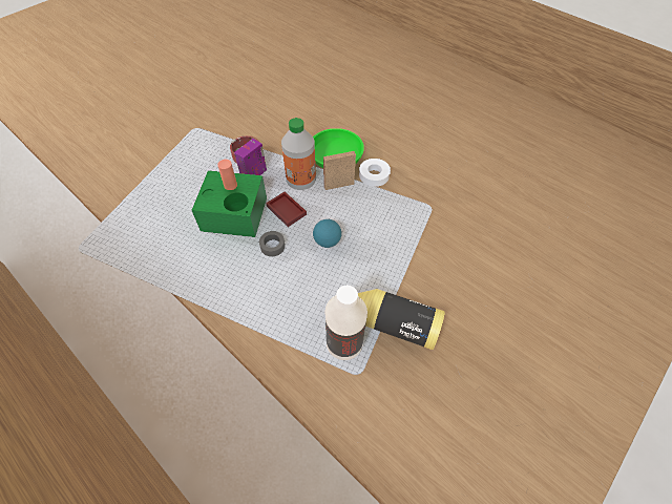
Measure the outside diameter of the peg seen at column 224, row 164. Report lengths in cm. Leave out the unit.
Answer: 2.6
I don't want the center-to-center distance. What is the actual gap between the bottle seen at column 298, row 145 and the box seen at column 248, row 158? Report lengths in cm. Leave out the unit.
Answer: 5.0
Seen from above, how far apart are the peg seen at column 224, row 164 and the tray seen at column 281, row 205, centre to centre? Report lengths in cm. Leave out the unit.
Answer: 10.7
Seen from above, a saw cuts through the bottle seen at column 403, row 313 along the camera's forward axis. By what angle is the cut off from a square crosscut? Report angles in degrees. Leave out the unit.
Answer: 21
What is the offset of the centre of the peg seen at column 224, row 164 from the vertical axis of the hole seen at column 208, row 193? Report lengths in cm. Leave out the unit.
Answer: 4.7
